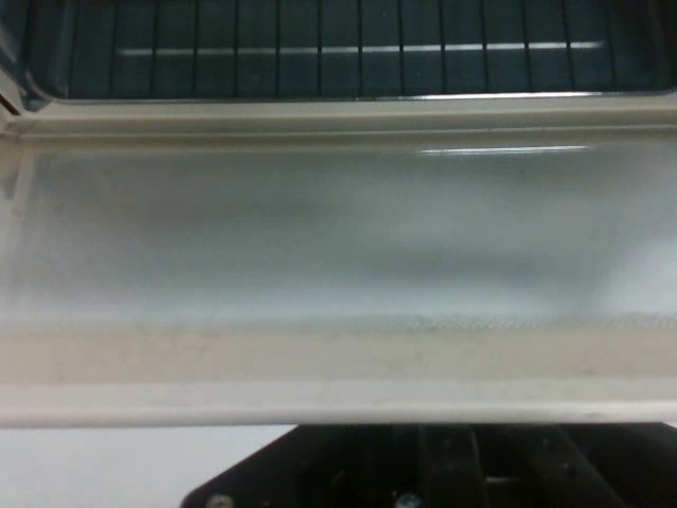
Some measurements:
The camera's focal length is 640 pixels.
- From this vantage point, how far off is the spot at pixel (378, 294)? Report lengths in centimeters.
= 36.6
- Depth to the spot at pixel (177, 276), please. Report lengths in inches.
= 14.6
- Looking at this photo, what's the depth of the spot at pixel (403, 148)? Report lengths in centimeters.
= 38.8
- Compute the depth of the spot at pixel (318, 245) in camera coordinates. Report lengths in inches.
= 14.7
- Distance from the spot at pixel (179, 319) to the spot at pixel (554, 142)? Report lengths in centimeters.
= 24.5
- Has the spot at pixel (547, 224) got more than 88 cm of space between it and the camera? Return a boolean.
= false
